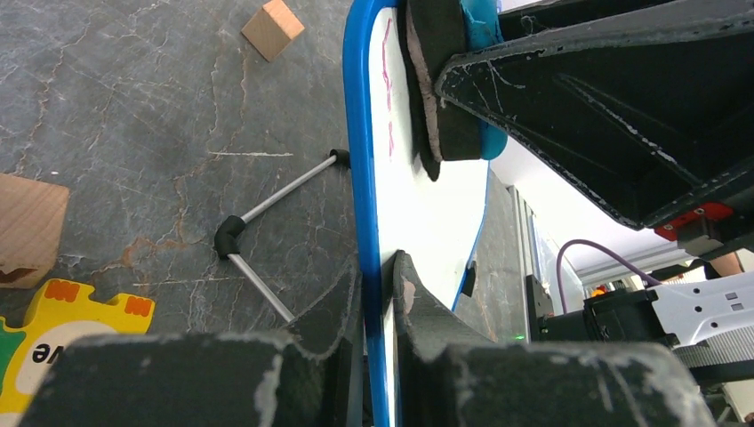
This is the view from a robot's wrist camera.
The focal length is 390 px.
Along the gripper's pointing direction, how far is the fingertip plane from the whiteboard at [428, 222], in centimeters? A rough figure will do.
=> About 2 centimeters.
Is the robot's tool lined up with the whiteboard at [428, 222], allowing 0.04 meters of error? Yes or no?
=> yes
